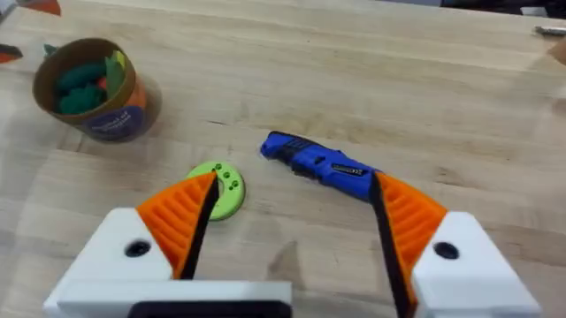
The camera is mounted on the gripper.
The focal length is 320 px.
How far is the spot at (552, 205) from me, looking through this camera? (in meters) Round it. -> The depth is 0.46 m.
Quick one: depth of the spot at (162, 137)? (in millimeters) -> 517 mm, roughly.
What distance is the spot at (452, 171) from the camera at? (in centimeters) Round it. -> Estimated at 48 cm.
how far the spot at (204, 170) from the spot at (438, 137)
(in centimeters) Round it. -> Looks like 36 cm.
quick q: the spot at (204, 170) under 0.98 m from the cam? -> Yes.
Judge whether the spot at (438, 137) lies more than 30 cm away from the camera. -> Yes.
